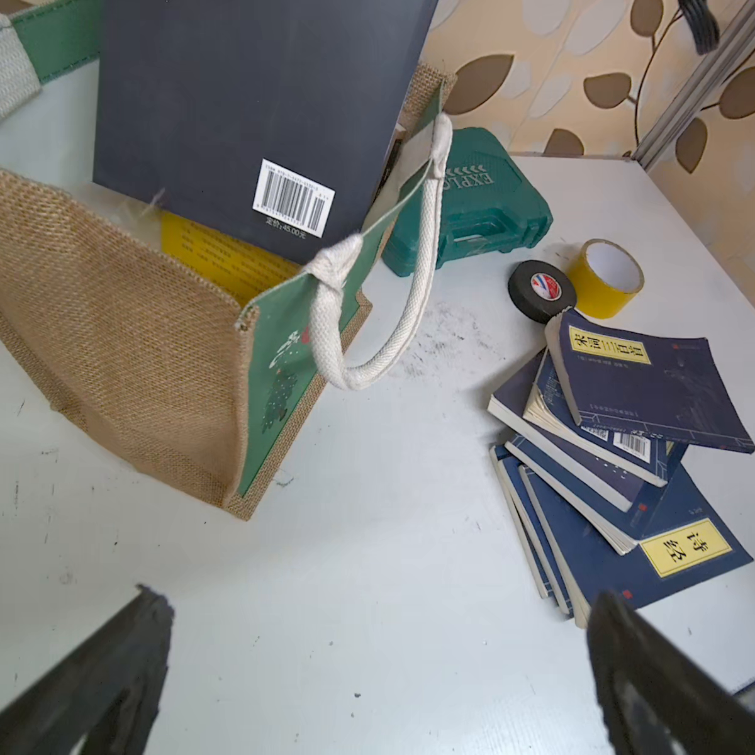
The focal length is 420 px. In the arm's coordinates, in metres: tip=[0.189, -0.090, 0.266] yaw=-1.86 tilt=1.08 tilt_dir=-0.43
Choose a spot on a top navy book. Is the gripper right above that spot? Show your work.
Top navy book: at (249, 100)
Where the gripper would land: (290, 657)
Gap right in the image ≈ -0.067 m
Gap up in the image ≈ 0.236 m
Image right, in the arm's axes = (cos(yaw), sin(yaw)) = (cos(-1.86), sin(-1.86)) = (-0.285, -0.958)
Image up, in the arm's axes = (-sin(yaw), cos(yaw)) = (0.958, -0.285)
Move = gap right · image right + gap up · image up = -0.067 · (-0.285, -0.958) + 0.236 · (0.958, -0.285) = (0.245, -0.003) m
Goal = tip + move = (0.189, -0.090) + (0.245, -0.003) = (0.434, -0.093) m
Distance to move = √(0.245² + (-0.003)²) = 0.245 m
Lined up (within 0.02 m)? 0.245 ≥ 0.02, so no
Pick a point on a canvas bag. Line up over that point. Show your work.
Canvas bag: at (182, 375)
Where the gripper would land: (290, 657)
Gap right in the image ≈ -0.073 m
Gap up in the image ≈ 0.096 m
Image right, in the arm's axes = (cos(yaw), sin(yaw)) = (cos(-1.86), sin(-1.86)) = (-0.285, -0.958)
Image up, in the arm's axes = (-sin(yaw), cos(yaw)) = (0.958, -0.285)
Move = gap right · image right + gap up · image up = -0.073 · (-0.285, -0.958) + 0.096 · (0.958, -0.285) = (0.113, 0.043) m
Goal = tip + move = (0.189, -0.090) + (0.113, 0.043) = (0.302, -0.047) m
Distance to move = √(0.113² + 0.043²) = 0.121 m
Lined up already (within 0.02 m)? 0.121 ≥ 0.02, so no
